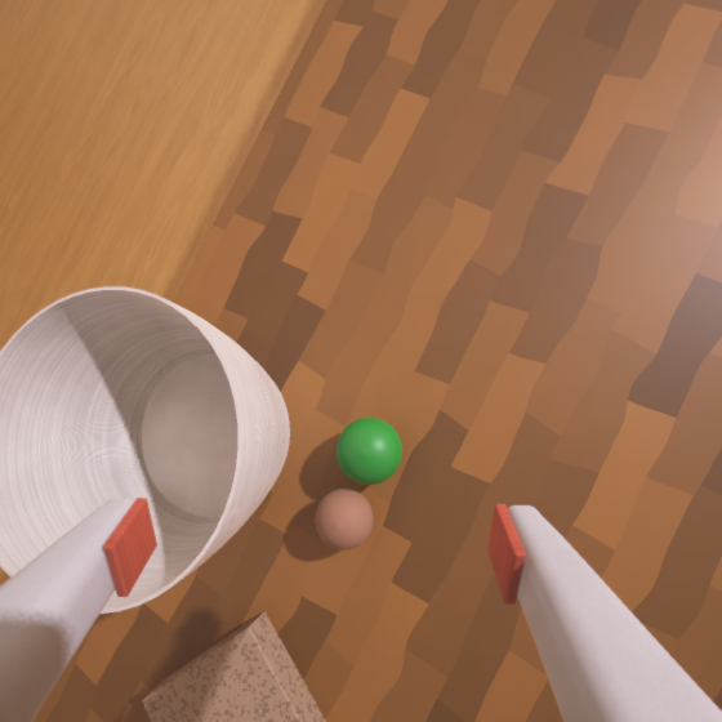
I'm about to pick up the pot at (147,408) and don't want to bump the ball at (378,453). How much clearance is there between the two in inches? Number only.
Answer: 1.1
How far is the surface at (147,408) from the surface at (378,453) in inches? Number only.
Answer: 6.3
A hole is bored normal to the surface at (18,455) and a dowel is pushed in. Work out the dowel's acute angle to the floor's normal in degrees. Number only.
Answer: 84
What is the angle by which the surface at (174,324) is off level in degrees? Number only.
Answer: 79
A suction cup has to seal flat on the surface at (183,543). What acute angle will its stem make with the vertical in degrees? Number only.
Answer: 77
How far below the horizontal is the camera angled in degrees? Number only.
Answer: 76
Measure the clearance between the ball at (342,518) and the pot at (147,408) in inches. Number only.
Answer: 1.1
